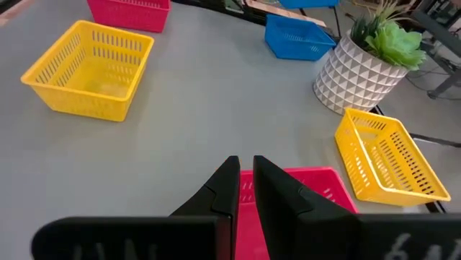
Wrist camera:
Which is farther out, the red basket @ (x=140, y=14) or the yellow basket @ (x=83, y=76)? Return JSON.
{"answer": "red basket"}
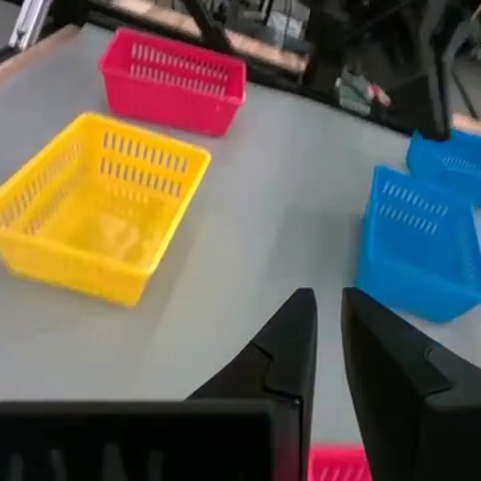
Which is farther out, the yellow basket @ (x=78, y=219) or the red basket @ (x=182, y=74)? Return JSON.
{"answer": "red basket"}
